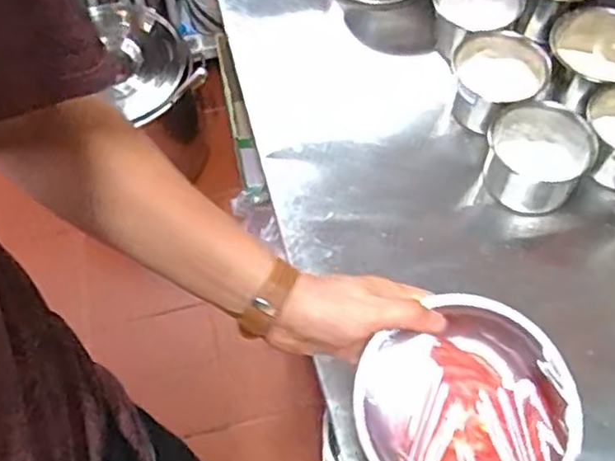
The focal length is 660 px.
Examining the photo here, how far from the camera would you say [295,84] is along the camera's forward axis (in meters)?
1.118

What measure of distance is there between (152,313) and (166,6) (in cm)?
75.3

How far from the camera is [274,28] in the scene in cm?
106.6

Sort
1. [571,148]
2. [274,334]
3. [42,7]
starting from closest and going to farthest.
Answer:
[42,7] → [274,334] → [571,148]

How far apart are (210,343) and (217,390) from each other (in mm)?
110

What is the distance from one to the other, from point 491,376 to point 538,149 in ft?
1.360

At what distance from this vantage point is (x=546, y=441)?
0.511 metres

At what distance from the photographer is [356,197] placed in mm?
835

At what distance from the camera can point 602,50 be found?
0.910 meters

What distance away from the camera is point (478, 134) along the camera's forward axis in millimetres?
881

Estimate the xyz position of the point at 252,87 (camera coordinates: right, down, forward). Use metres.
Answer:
(-0.098, -0.254, 1.146)

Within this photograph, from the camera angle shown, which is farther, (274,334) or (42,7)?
(274,334)

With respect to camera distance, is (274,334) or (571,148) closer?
(274,334)

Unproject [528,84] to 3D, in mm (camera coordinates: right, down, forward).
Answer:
(297, -200, 893)

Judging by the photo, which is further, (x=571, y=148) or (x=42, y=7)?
(x=571, y=148)

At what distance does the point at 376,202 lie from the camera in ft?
2.719

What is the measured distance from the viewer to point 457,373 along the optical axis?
556mm

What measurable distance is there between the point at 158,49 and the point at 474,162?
101.3 cm

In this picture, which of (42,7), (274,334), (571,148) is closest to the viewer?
(42,7)

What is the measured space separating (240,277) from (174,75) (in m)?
1.252

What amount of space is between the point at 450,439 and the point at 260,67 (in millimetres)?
757

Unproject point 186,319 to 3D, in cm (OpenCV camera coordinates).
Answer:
(-29.3, 20.9, 160.1)

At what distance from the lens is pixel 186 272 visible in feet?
1.679
